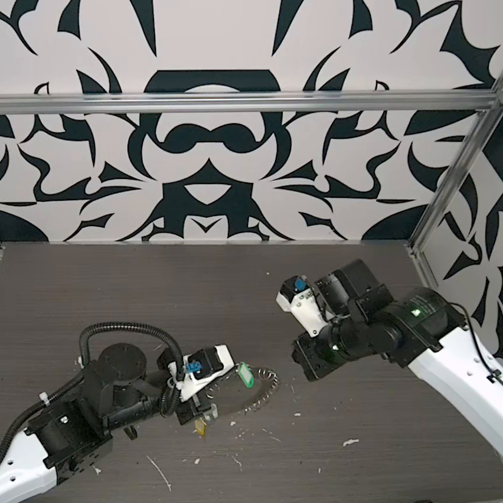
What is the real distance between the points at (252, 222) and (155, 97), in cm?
43.6
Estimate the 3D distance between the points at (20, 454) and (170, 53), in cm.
77.3
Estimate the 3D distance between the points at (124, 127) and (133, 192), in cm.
18.0
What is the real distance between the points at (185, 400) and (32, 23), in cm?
74.7
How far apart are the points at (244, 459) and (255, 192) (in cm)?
64.7
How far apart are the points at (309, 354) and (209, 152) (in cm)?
60.6
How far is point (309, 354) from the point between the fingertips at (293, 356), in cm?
10.5
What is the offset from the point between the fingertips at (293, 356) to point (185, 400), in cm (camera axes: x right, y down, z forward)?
-17.9, 3.5, -15.2
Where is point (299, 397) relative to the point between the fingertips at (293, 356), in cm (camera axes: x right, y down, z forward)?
6.2, 11.8, 20.7
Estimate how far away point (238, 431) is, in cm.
90.3
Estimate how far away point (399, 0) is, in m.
0.814
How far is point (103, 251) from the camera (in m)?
1.233
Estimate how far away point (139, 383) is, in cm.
51.0
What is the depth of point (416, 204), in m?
1.184
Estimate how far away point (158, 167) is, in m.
1.088
